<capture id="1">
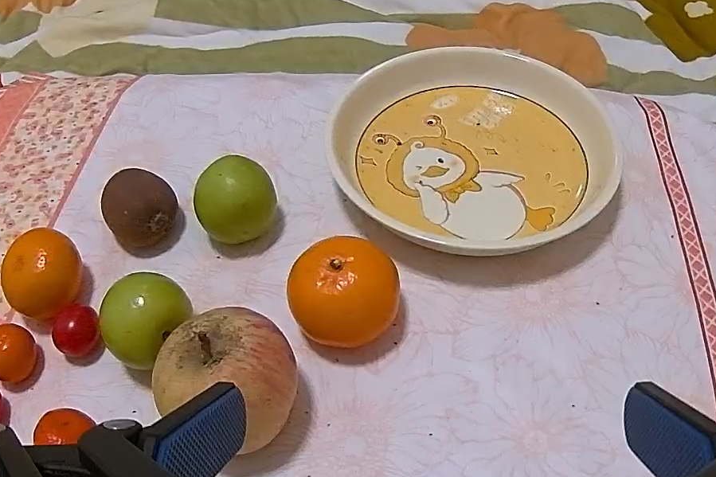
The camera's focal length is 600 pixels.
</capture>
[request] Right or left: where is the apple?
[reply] Left.
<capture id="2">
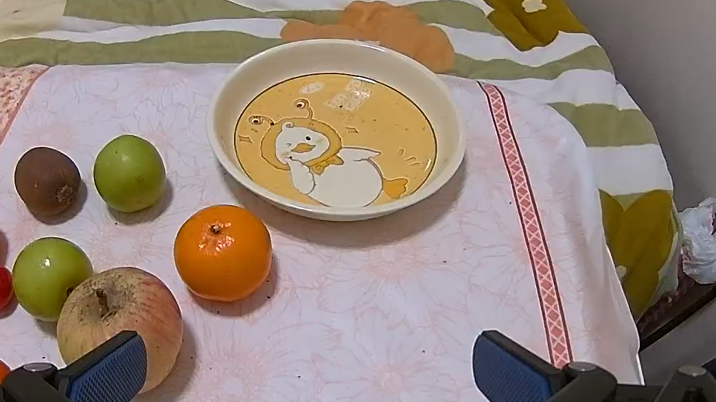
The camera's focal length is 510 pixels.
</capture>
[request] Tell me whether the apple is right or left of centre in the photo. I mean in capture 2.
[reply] Left.
